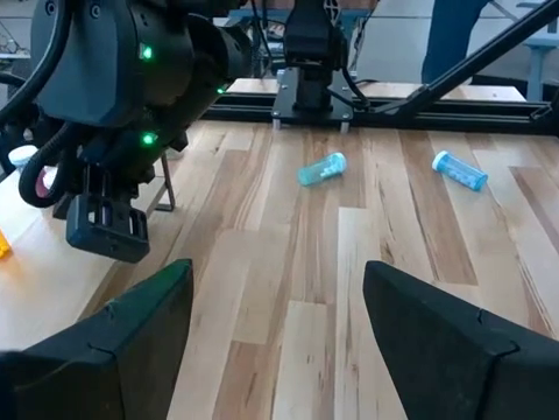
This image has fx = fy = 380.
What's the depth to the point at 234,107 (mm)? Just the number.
639
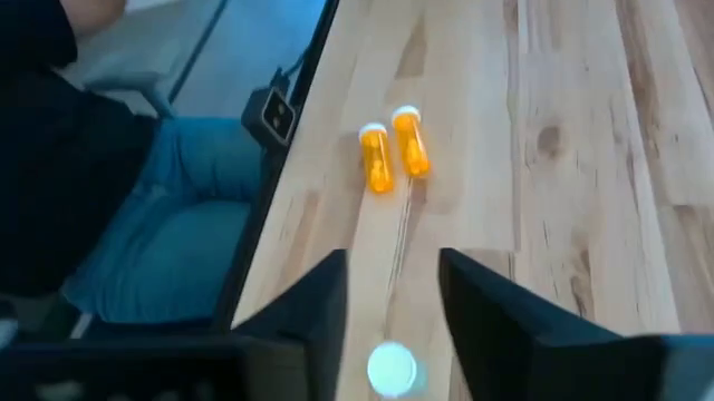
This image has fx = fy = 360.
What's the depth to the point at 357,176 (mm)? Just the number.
341
